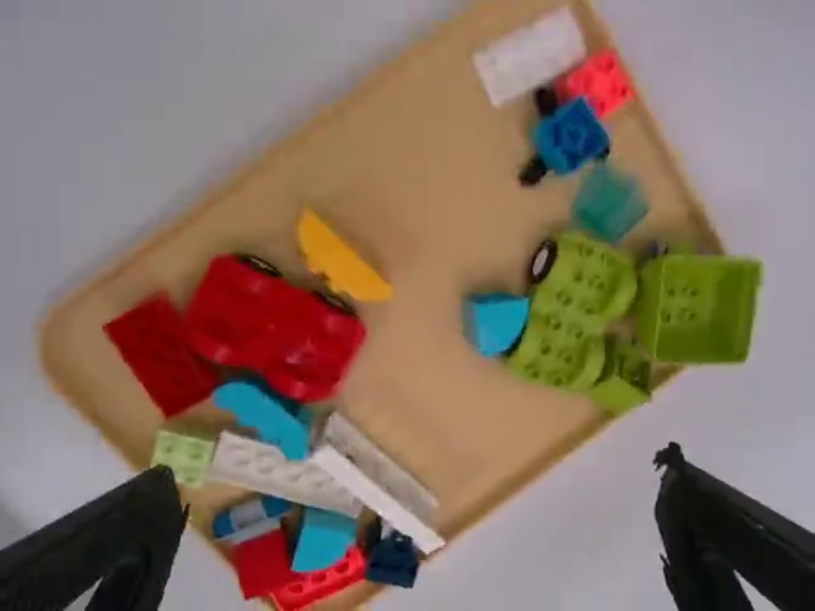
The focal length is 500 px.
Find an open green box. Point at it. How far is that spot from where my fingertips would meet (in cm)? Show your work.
Where the fingertips would meet: pixel (421, 490), depth: about 9.5 cm
Open green box: pixel (697, 308), depth: about 30.6 cm
Forward = object depth - fingertip depth = 30.6 - 9.5 = 21.1 cm
Right of the fingertips: about 17.2 cm
Down from the fingertips: about -3.6 cm
Total distance = sqrt(forward^2 + right^2 + down^2) = sqrt(21.1^2 + 17.2^2 + (-3.6)^2) = 27.5 cm
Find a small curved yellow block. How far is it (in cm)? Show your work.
Pixel: (340, 257)
Edges: (296, 222), (376, 302)
Size in the image = sqrt((376 - 296)^2 + (302 - 222)^2) = 113 px
True size: about 6.0 cm
Distance = focal length * true size / size in the image = 500 * 6.0 / 113 = 26.5 cm
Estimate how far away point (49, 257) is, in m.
0.282
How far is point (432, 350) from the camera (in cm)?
31.8
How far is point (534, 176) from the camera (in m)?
0.303
